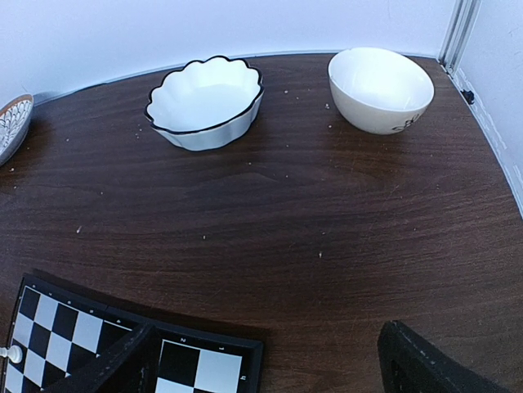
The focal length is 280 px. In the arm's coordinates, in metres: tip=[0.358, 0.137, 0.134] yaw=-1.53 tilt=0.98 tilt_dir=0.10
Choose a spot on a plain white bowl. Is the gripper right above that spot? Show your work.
Plain white bowl: pixel (382, 92)
Where the gripper would land: (286, 347)
Error right in the image ≈ 0.133 m
Error up in the image ≈ 0.265 m
Image right, in the arm's axes = (cos(yaw), sin(yaw)) = (cos(-1.53), sin(-1.53)) = (0.041, -0.999)
Image up, in the arm's axes = (-sin(yaw), cos(yaw)) = (0.999, 0.041)
Move = error right × image right + error up × image up = 0.133 × (0.041, -0.999) + 0.265 × (0.999, 0.041) = (0.270, -0.122) m
New position = tip + move = (0.358, 0.137) + (0.270, -0.122) = (0.628, 0.015) m
Distance to move = √(0.270² + (-0.122)²) = 0.296 m
Lined up (within 0.02 m)? 0.296 ≥ 0.02, so no
